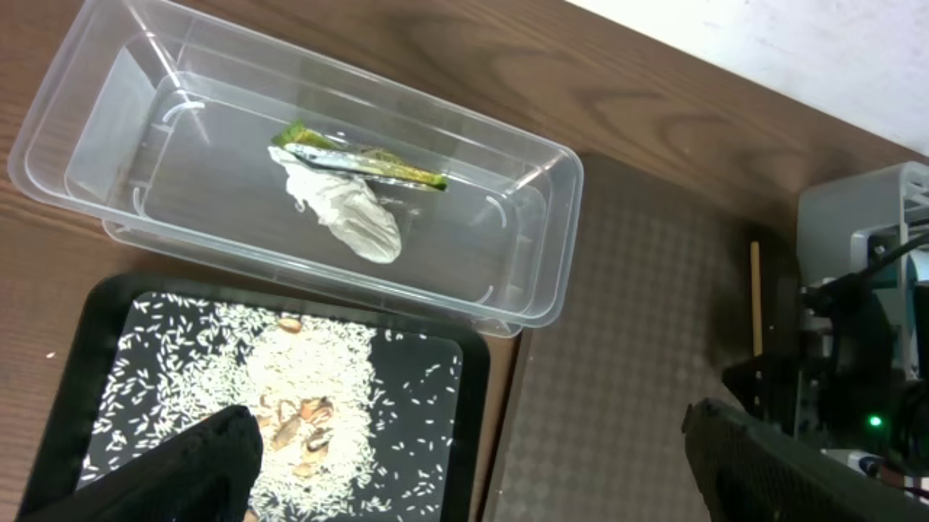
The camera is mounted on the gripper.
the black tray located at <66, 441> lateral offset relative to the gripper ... Left: 25.7 centimeters
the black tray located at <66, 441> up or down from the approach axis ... Down
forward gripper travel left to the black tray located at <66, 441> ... 14.6 centimeters
